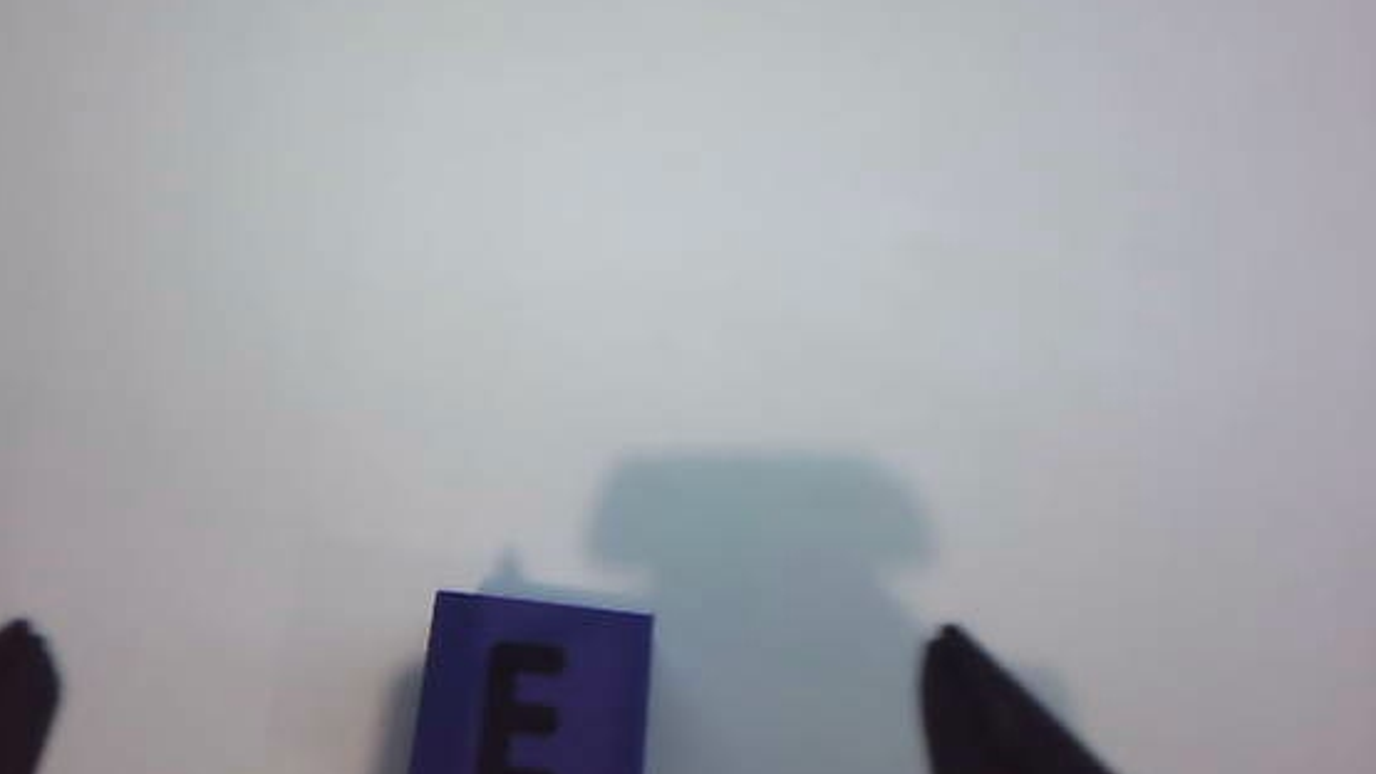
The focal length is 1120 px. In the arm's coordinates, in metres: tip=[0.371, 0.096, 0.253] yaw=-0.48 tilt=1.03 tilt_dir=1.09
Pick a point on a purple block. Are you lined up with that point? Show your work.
Purple block: pixel (531, 718)
Going straight down, the gripper lands at: (555, 757)
Offset right in the picture ≈ -0.005 m
Offset up in the picture ≈ 0.008 m
Picture right, in the arm's axes = (cos(yaw), sin(yaw)) = (cos(-0.48), sin(-0.48)) = (0.887, -0.462)
Picture up, in the arm's axes = (-sin(yaw), cos(yaw)) = (0.462, 0.887)
Move = offset right · picture right + offset up · picture up = -0.005 · (0.887, -0.462) + 0.008 · (0.462, 0.887) = (-0.001, 0.009) m
Goal = tip + move = (0.371, 0.096) + (-0.001, 0.009) = (0.370, 0.105) m
Distance to move = √((-0.001)² + 0.009²) = 0.009 m
Lined up (within 0.02 m)? 0.009 < 0.02, so yes
